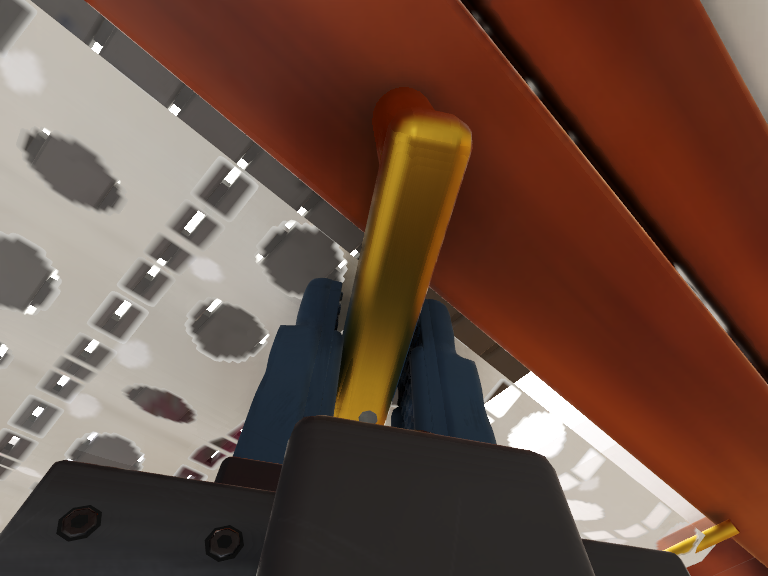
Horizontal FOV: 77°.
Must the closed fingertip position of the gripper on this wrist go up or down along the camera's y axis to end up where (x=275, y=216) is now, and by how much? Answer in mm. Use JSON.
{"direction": "up", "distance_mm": 33}

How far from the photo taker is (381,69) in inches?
5.24

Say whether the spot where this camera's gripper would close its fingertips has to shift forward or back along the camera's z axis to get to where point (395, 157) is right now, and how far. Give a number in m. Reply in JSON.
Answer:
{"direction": "back", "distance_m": 0.060}

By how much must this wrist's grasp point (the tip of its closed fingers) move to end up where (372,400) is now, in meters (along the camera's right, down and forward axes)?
(0.001, 0.019, -0.025)

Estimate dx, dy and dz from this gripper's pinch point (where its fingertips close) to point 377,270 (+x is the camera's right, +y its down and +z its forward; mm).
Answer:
(3, -16, -47)

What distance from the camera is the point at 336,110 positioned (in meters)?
0.138

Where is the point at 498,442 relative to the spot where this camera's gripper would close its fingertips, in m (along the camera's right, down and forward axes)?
(0.052, 0.053, 0.045)

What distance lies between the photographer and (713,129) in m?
0.164

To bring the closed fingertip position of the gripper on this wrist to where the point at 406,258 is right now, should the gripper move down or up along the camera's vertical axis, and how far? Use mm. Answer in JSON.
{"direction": "up", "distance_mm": 19}

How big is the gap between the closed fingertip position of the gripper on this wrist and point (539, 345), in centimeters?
7.5

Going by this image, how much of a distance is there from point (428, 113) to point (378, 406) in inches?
3.09

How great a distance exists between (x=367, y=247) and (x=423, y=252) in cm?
1.3

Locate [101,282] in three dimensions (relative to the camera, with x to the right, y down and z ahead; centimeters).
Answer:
(-9.2, -0.2, 15.6)

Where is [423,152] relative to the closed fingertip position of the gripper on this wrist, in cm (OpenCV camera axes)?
(1.2, -3.9, -6.2)

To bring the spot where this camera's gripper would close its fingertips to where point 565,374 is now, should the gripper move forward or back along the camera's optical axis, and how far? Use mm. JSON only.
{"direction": "forward", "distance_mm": 44}

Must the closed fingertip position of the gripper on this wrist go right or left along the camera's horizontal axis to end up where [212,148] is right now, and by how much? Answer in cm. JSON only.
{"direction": "left", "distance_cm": 4.3}

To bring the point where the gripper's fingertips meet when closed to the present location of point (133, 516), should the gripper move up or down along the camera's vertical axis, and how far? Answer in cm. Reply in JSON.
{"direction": "down", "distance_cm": 1.7}

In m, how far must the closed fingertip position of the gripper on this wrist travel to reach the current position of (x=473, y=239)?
0.045

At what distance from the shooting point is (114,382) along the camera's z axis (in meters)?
0.174
